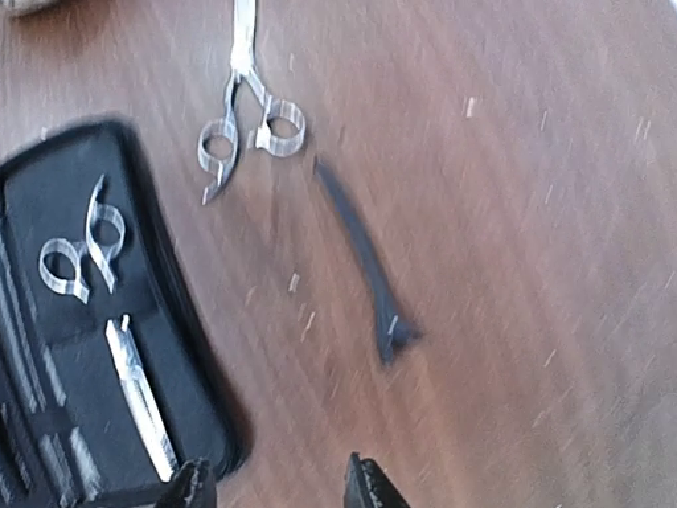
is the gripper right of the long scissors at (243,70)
Yep.
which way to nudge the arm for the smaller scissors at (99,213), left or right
Left.
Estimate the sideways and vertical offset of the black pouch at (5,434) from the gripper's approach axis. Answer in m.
Left 0.155m and down 0.099m.
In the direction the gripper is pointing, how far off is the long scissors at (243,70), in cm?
21.3cm.
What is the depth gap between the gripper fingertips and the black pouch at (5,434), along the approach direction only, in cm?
8.5cm.
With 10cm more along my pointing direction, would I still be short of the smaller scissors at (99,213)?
Yep.
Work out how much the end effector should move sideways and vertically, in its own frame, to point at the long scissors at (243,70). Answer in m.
Left 0.019m and up 0.078m.
